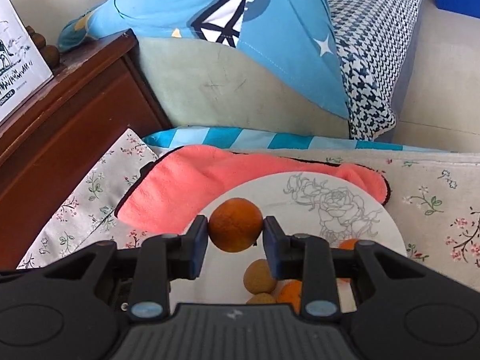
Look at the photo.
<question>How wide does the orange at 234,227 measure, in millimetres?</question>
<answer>27 mm</answer>
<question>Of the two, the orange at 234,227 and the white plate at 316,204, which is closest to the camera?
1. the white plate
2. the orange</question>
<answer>2</answer>
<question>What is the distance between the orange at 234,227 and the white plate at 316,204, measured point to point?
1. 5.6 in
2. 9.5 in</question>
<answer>1</answer>
